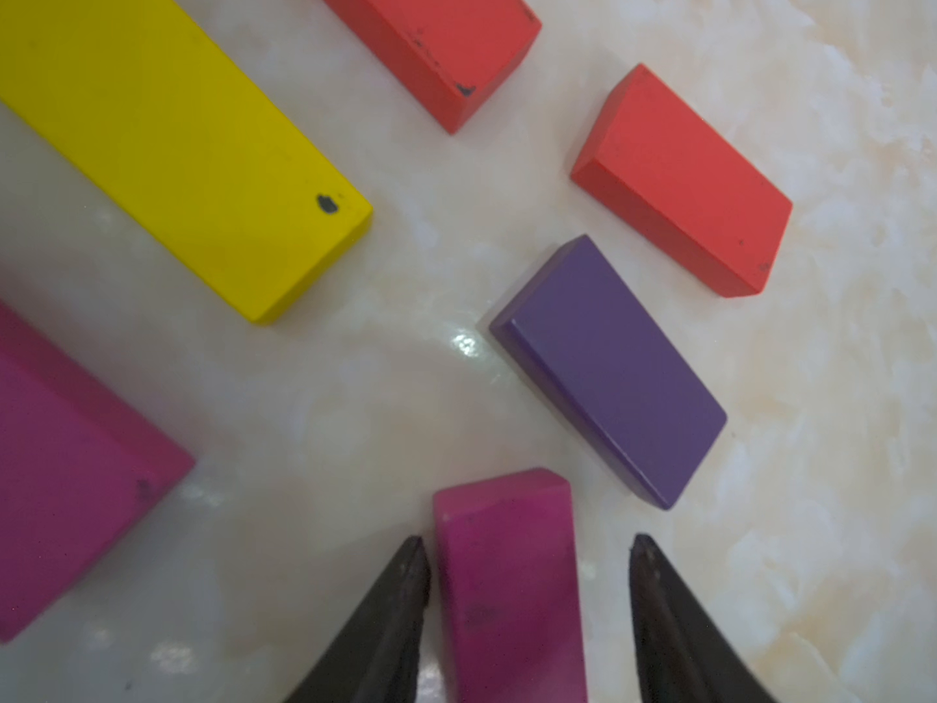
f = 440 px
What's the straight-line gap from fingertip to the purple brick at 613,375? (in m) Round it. 0.04 metres
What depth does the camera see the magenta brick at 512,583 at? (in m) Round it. 0.08 metres
